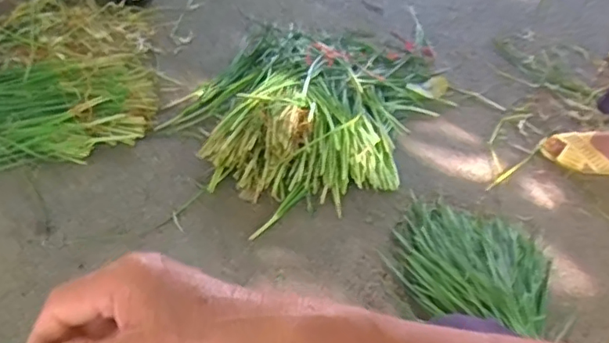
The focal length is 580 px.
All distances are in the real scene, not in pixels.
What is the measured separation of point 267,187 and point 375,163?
221 millimetres

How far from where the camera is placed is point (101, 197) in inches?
40.93

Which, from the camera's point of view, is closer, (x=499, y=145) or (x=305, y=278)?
(x=305, y=278)

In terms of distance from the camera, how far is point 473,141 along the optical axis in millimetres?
1243

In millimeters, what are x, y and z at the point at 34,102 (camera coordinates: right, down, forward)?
(-532, -137, 1144)

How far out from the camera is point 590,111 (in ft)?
4.253

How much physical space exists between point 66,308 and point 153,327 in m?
0.054

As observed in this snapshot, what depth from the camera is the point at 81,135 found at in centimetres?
112.6

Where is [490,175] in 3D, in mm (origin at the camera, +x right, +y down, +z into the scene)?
(378, 7, 1180)

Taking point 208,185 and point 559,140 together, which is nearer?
point 208,185

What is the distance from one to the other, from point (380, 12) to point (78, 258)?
1023 millimetres

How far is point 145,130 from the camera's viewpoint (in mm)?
1185

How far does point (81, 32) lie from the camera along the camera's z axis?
1.348 meters

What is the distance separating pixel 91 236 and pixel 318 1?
0.911m

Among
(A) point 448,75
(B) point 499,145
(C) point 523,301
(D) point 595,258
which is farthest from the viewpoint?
(A) point 448,75

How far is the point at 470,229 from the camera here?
3.467 ft

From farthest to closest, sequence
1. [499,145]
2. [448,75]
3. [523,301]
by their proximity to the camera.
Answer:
[448,75]
[499,145]
[523,301]

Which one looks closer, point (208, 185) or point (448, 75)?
point (208, 185)

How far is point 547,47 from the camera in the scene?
1496 mm

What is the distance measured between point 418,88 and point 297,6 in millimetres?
419

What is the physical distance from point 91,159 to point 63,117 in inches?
4.19

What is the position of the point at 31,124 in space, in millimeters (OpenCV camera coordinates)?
(-524, -89, 1114)

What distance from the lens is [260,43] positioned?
55.03 inches
